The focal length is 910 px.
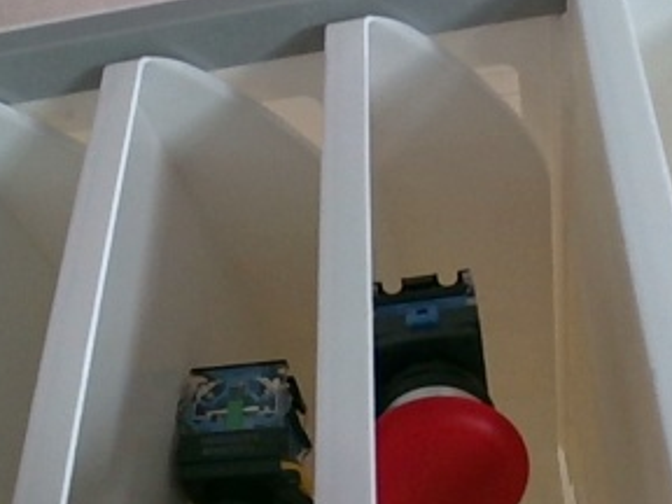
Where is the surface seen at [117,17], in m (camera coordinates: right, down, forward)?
(-0.063, -0.068, 0.264)

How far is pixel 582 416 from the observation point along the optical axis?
277 millimetres

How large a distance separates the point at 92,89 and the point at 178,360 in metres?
0.086

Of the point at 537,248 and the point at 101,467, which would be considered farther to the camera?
the point at 537,248

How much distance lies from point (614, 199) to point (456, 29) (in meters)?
0.085

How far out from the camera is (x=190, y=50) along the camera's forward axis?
26.5 centimetres

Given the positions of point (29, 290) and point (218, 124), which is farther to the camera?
point (29, 290)

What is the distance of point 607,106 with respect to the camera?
0.211m

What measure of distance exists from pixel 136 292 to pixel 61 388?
0.042 m

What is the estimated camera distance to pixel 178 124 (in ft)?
0.896

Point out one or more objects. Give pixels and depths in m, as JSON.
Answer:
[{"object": "red-capped button", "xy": [446, 437], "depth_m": 0.188}]

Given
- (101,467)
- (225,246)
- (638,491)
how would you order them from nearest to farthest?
1. (638,491)
2. (101,467)
3. (225,246)

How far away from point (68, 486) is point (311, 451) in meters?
0.083

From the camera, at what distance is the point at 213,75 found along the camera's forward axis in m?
0.270

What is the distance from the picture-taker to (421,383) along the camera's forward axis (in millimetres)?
203

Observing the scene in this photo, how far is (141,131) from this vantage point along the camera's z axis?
26.1cm

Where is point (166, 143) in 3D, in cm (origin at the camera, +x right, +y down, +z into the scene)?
(-5.1, -3.3, 27.6)

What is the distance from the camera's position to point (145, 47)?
0.868 feet
